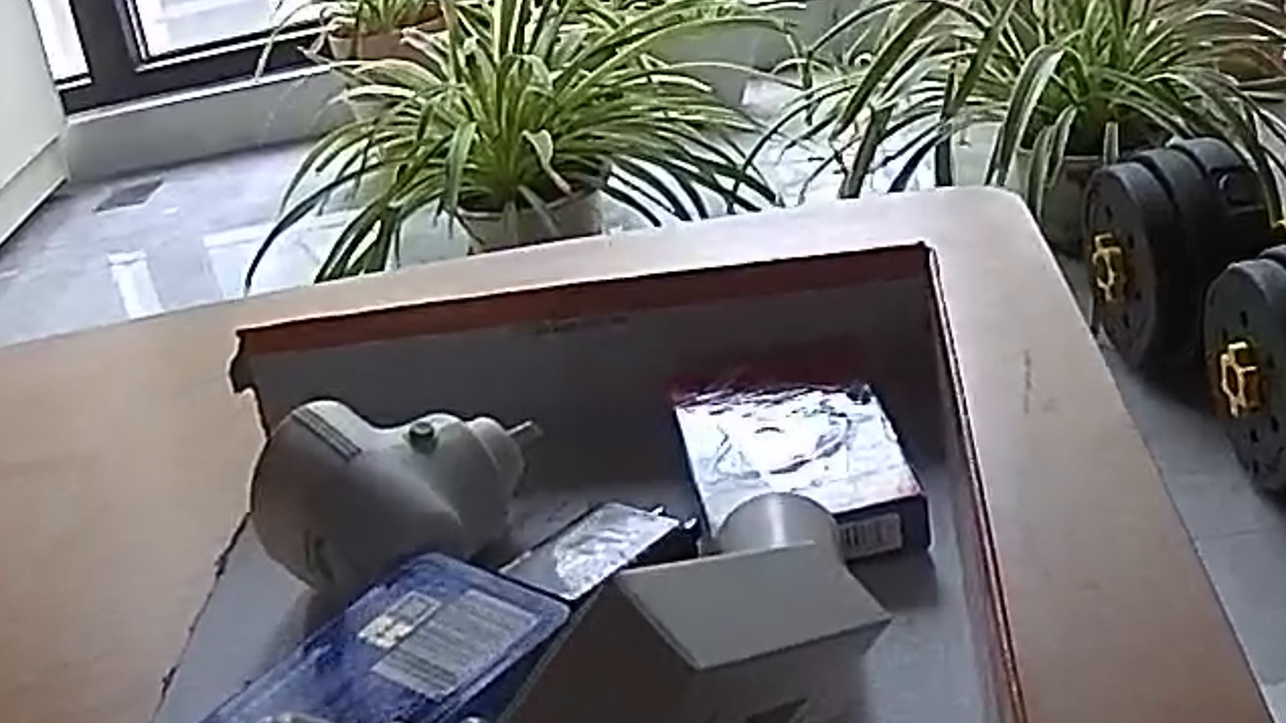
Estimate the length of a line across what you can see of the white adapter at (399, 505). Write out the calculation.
Real span ~ 7.5 cm
Edges: (251, 490), (509, 517)
Span in pixels = sqrt((509 - 251)**2 + (517 - 490)**2) = 259 px
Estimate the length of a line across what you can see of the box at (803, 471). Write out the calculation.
Real span ~ 6.3 cm
Edges: (691, 471), (912, 471)
Span in pixels = 912 - 691 = 221 px
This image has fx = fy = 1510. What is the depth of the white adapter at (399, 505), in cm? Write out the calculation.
Distance from the camera = focal length * real span / span in pixels = 1510 * 7.5 / 259 = 43.7 cm
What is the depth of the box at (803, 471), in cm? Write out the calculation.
Distance from the camera = focal length * real span / span in pixels = 1510 * 6.3 / 221 = 43.0 cm
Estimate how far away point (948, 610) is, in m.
0.399
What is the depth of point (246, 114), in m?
2.084
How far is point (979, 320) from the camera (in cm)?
54.3
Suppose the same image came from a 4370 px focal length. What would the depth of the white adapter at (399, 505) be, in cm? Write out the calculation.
Distance from the camera = focal length * real span / span in pixels = 4370 * 7.5 / 259 = 126.5 cm
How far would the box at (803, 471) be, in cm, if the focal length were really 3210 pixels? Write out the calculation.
Distance from the camera = focal length * real span / span in pixels = 3210 * 6.3 / 221 = 91.5 cm
